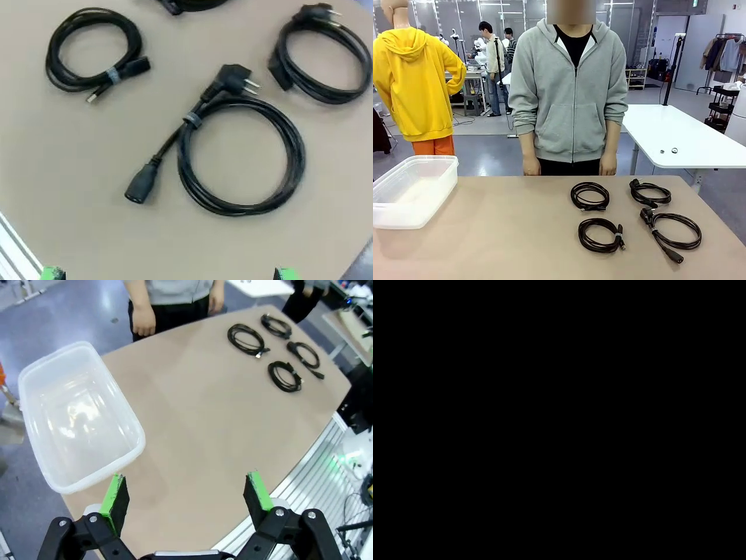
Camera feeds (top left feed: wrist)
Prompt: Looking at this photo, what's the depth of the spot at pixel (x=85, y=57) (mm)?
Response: about 490 millimetres

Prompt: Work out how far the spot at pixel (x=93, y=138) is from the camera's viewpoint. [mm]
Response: about 442 millimetres

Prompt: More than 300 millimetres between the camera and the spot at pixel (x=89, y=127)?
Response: yes

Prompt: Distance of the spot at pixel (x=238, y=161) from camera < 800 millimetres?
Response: yes

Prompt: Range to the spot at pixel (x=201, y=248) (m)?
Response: about 0.389 metres

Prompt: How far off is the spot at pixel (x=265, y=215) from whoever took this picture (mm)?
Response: about 402 millimetres

